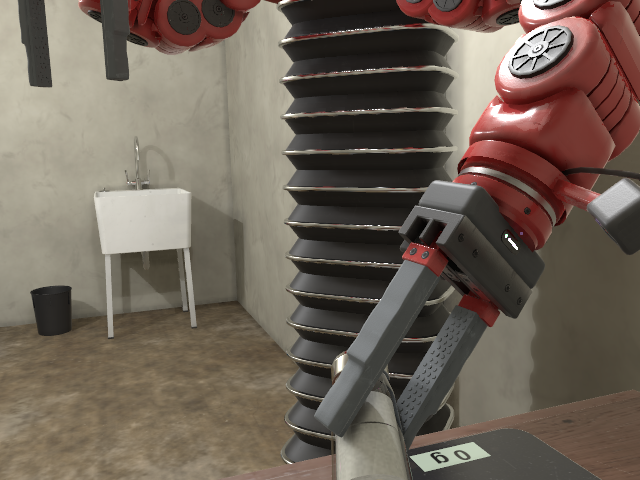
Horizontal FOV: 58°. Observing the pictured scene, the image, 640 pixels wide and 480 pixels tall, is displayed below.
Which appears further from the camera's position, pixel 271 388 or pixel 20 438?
pixel 271 388

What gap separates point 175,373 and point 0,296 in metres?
1.620

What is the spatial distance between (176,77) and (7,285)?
1772mm

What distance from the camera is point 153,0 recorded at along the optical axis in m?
0.897

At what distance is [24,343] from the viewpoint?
3476 mm

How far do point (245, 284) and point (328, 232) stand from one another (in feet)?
9.796

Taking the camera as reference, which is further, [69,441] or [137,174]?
[137,174]

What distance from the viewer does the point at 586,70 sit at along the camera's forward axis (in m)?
0.319

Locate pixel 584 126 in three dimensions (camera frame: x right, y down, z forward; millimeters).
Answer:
(148, -63, 325)

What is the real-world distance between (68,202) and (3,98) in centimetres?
74.2

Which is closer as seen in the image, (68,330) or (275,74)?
(275,74)

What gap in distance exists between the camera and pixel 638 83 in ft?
1.151

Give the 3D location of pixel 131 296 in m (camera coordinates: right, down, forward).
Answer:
(-1.323, 0.396, 4.082)

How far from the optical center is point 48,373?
2991mm

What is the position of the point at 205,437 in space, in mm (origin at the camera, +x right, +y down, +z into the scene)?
(-450, 776, 2285)

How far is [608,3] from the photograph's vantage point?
0.336m

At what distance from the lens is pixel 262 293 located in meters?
3.604

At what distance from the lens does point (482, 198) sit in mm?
307

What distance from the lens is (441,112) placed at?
1.033 m

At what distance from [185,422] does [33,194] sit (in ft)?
7.079

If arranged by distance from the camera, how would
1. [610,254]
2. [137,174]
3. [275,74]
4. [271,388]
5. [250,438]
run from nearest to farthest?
[610,254]
[250,438]
[271,388]
[275,74]
[137,174]

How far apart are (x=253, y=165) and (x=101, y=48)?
1310 millimetres

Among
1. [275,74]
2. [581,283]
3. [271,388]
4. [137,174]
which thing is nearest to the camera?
[581,283]
